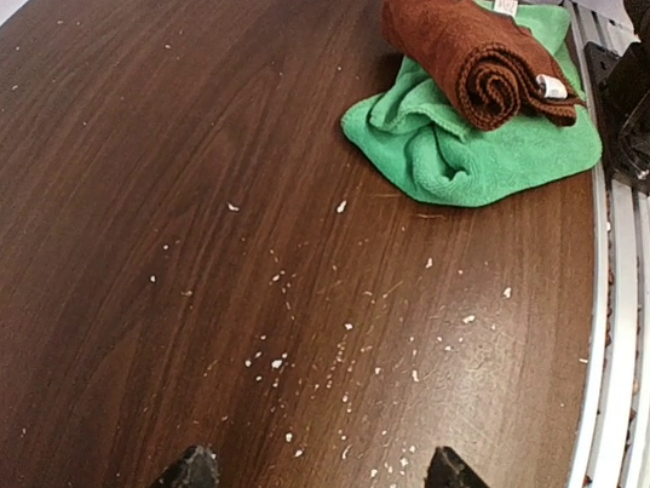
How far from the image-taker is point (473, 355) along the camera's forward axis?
216 mm

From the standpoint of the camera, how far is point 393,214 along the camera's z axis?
254 millimetres

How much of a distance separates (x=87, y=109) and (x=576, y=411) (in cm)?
42.3

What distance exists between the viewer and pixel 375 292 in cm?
23.1

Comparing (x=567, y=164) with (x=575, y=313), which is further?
(x=567, y=164)

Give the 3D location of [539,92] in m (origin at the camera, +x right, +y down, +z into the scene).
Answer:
(0.144, -0.102, 0.235)

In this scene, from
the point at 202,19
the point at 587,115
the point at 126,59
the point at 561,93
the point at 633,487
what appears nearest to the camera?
the point at 633,487

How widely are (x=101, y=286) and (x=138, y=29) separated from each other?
272 millimetres

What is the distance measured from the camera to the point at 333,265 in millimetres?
237

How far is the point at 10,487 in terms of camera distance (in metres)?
0.165

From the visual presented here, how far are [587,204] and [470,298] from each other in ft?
0.442

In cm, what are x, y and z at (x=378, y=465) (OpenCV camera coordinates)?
(2.8, 11.4, 18.8)

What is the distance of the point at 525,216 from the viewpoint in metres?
0.258

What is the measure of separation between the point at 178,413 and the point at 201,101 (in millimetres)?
225

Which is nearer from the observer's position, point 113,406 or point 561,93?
point 113,406

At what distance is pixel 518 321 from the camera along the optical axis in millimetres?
225

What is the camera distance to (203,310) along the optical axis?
0.222 m

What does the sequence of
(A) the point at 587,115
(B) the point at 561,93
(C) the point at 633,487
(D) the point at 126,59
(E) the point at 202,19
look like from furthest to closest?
(E) the point at 202,19 > (D) the point at 126,59 > (A) the point at 587,115 > (B) the point at 561,93 > (C) the point at 633,487

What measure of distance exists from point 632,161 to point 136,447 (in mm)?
411

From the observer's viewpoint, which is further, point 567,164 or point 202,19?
point 202,19

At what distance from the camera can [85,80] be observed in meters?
0.308

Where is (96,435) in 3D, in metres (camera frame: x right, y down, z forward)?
(-0.129, 0.107, 0.186)

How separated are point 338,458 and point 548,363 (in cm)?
13.6
